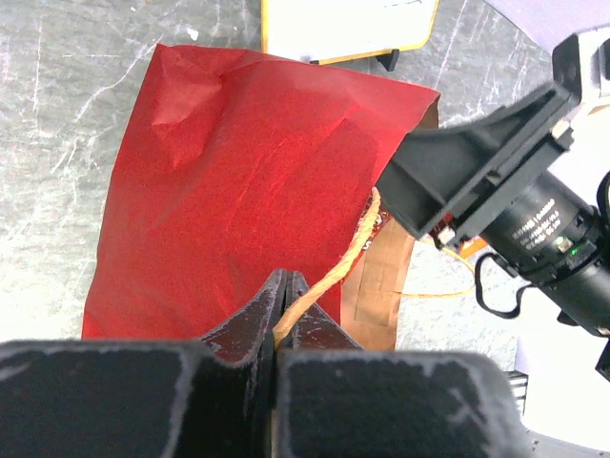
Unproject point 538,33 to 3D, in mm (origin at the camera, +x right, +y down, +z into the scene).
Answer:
(483, -408, 762)

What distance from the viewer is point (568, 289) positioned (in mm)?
218

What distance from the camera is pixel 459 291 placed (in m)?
0.70

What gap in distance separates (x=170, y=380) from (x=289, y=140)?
0.19 meters

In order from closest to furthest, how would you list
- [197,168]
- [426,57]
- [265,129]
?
[265,129] < [197,168] < [426,57]

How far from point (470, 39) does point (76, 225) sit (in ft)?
2.29

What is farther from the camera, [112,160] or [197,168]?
[112,160]

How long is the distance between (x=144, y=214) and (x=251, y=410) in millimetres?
238

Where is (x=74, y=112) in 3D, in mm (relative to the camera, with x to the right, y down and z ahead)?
(-227, -118, 365)

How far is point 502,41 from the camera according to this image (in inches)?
28.36

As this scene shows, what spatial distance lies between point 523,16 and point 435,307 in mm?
590

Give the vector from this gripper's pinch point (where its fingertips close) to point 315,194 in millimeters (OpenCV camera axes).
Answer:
(4, -38, 42)

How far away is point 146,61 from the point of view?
39.5 cm

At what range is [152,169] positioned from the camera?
0.906 feet

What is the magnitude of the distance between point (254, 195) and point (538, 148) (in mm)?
156

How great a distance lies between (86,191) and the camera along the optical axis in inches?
14.77

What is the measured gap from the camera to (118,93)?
15.12 inches

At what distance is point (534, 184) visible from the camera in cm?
21.0

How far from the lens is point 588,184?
0.79m

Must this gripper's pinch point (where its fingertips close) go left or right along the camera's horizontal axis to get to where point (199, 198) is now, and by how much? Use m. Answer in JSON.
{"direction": "left", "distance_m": 0.065}

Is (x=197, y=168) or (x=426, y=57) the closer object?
(x=197, y=168)

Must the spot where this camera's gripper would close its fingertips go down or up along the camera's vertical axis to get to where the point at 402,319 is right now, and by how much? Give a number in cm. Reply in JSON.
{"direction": "down", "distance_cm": 12.8}

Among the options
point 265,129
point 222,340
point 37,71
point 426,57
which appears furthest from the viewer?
point 426,57

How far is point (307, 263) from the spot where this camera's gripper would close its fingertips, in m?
0.03

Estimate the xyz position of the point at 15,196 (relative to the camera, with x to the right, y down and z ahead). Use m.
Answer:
(-0.270, -0.033, 0.345)

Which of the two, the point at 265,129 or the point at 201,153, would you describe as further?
the point at 201,153

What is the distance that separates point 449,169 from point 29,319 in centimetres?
39.6
